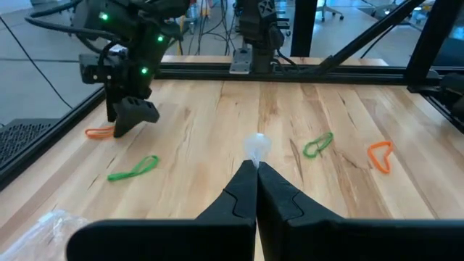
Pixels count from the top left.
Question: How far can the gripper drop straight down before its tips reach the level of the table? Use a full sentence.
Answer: The fingertips are 0.182 m off the table.

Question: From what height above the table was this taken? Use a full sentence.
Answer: The lens's height over the table is 0.264 m.

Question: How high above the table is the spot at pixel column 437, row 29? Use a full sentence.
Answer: Measured up from the table, the spot at pixel column 437, row 29 is at 0.129 m.

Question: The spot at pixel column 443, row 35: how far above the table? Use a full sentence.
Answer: Relative to the table, the height of the spot at pixel column 443, row 35 is 0.119 m.

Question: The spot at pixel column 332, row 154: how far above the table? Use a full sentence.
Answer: Measured up from the table, the spot at pixel column 332, row 154 is at 0.000 m.

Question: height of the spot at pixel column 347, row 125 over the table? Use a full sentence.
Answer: The spot at pixel column 347, row 125 is 0.000 m above the table.

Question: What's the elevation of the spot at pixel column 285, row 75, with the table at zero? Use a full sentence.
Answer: Measured up from the table, the spot at pixel column 285, row 75 is at 0.017 m.

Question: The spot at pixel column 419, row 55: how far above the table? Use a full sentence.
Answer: Relative to the table, the height of the spot at pixel column 419, row 55 is 0.074 m.

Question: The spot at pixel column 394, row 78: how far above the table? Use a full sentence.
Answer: The spot at pixel column 394, row 78 is 0.015 m above the table.

